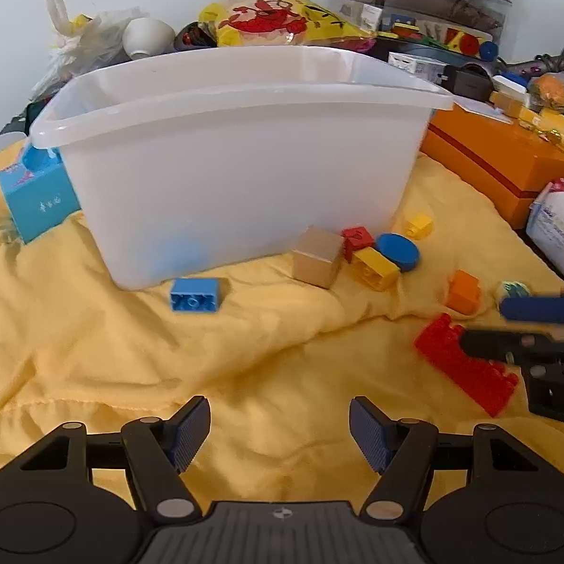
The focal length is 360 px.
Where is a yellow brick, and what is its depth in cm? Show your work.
Position in the image: (378, 272)
Edges: (353, 253), (393, 283)
Apparent span = sqrt((393 - 353)^2 + (283 - 253)^2) = 50 px
True span ≈ 3.7 cm
Distance = focal length * true span / apparent span = 360 * 3.7 / 50 = 26.6 cm
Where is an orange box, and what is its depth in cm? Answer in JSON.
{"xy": [462, 300], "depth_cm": 23.2}
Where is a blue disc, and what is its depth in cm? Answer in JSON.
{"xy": [393, 246], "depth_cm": 26.9}
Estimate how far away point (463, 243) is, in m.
0.284
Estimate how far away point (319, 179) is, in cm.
22.1
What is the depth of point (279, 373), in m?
0.205
